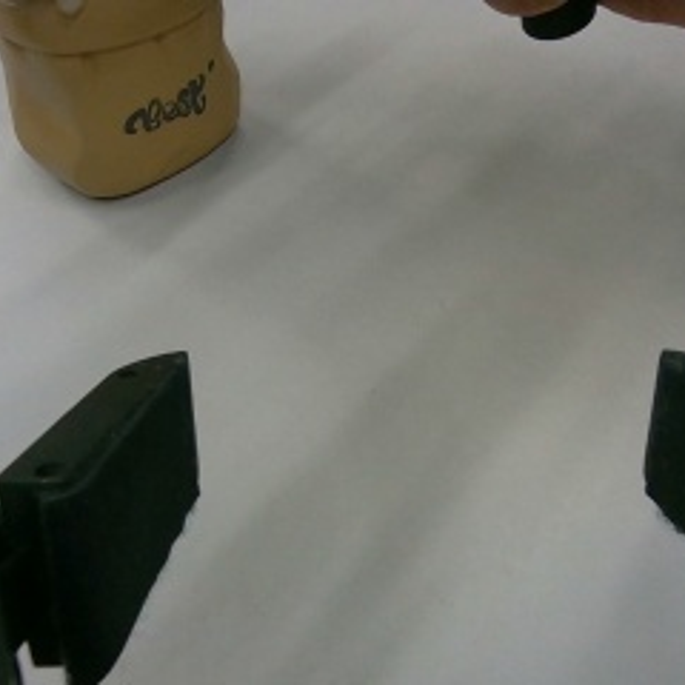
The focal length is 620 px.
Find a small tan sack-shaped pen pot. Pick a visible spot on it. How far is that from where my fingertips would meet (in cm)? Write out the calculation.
Where the fingertips would meet: pixel (426, 384), depth ≈ 11.4 cm
Small tan sack-shaped pen pot: pixel (118, 64), depth ≈ 19.3 cm
Ahead = object depth − fingertip depth = 19.3 − 11.4 = 7.9 cm
Right of the fingertips ≈ -8.9 cm
Down from the fingertips ≈ -9.5 cm
Straight-line distance = √(ahead² + right² + down²) = √(7.9² + (-8.9)² + (-9.5)²) = 15.2 cm
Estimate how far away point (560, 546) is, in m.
0.179
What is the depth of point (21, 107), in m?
0.211
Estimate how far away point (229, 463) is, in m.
0.185
